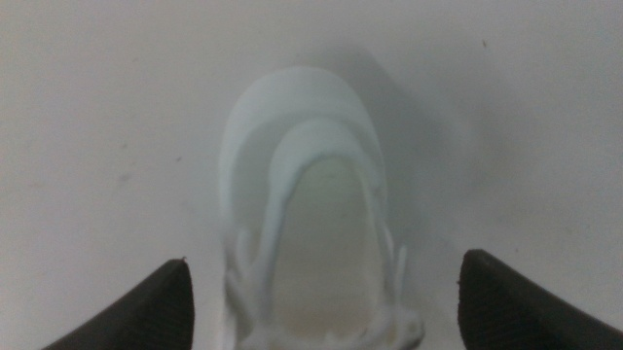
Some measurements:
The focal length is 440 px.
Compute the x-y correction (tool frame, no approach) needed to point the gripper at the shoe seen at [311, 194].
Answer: left by 0.5 centimetres, up by 1.6 centimetres
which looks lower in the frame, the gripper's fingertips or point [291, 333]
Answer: point [291, 333]
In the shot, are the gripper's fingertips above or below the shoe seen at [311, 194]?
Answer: below
